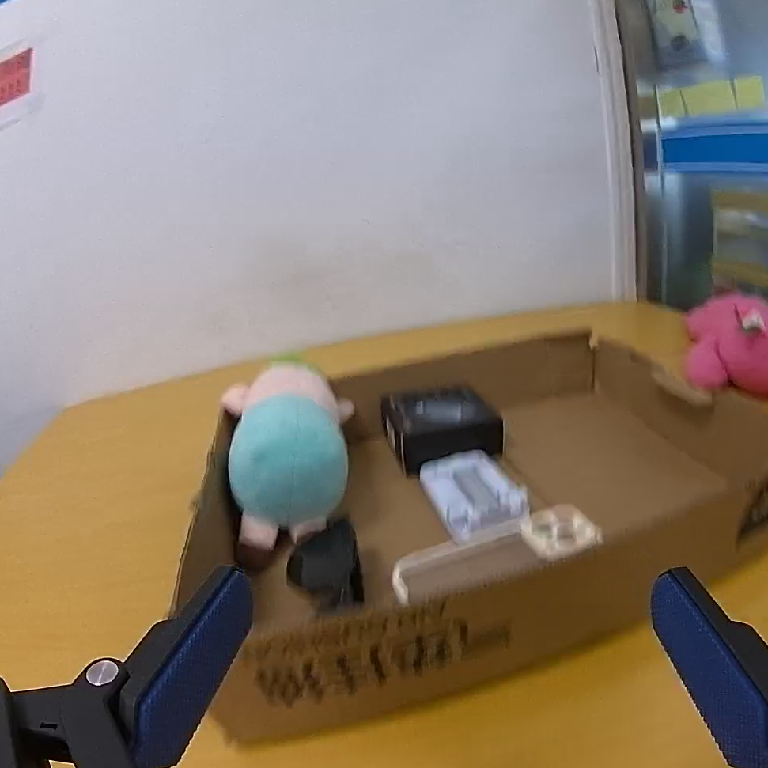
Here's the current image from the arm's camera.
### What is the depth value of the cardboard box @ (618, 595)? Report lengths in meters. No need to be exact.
0.25

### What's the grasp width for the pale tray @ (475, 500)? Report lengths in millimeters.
68

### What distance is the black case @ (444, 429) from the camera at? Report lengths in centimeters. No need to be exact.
43

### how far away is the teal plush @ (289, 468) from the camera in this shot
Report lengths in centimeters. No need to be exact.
33

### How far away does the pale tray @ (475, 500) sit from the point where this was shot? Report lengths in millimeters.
377

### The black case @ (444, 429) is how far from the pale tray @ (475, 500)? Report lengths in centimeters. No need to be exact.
8

